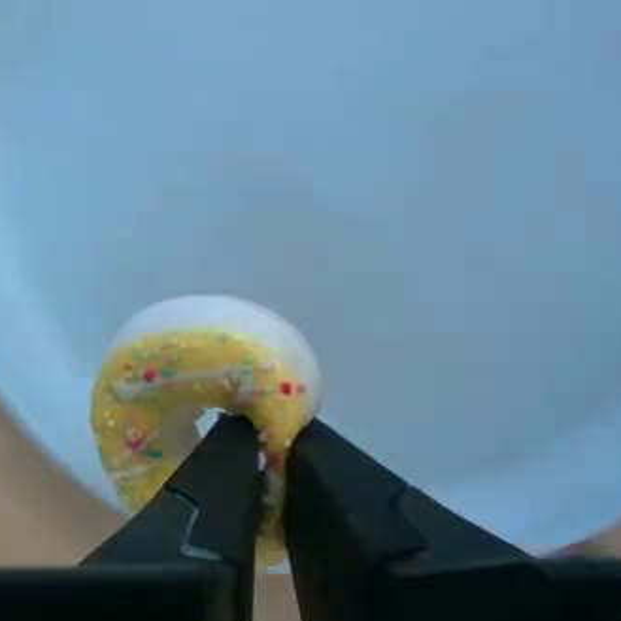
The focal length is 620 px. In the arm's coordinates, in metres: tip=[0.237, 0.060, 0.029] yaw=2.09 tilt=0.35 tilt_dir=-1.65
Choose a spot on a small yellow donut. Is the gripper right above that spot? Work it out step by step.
Small yellow donut: at (201, 406)
Spot straight below the gripper: (316, 385)
Gap right in the picture ≈ -0.010 m
Gap up in the picture ≈ 0.009 m, after correcting for the viewing angle (in raw pixels, the point is below the landing spot)
Picture right, in the arm's axes = (cos(yaw), sin(yaw)) = (cos(2.09), sin(2.09)) = (-0.496, 0.868)
Picture up, in the arm's axes = (-sin(yaw), cos(yaw)) = (-0.868, -0.496)
Move = gap right × picture right + gap up × picture up = -0.010 × (-0.496, 0.868) + 0.009 × (-0.868, -0.496) = (-0.003, -0.013) m
Goal = tip + move = (0.237, 0.060) + (-0.003, -0.013) = (0.234, 0.047) m
Length of the move = √((-0.003)² + (-0.013)²) = 0.013 m
Lined up (within 0.02 m)? 0.013 < 0.02, so yes
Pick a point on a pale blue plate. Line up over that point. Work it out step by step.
Pale blue plate: at (412, 227)
Spot straight below the gripper: (316, 385)
Gap right in the picture ≈ 0.021 m
Gap up in the picture ≈ 0.039 m
Picture right, in the arm's axes = (cos(yaw), sin(yaw)) = (cos(2.09), sin(2.09)) = (-0.496, 0.868)
Picture up, in the arm's axes = (-sin(yaw), cos(yaw)) = (-0.868, -0.496)
Move = gap right × picture right + gap up × picture up = 0.021 × (-0.496, 0.868) + 0.039 × (-0.868, -0.496) = (-0.044, -0.001) m
Goal = tip + move = (0.237, 0.060) + (-0.044, -0.001) = (0.193, 0.059) m
Length of the move = √((-0.044)² + (-0.001)²) = 0.044 m
Lined up to begin with (within 0.02 m)? 0.044 ≥ 0.02, so no
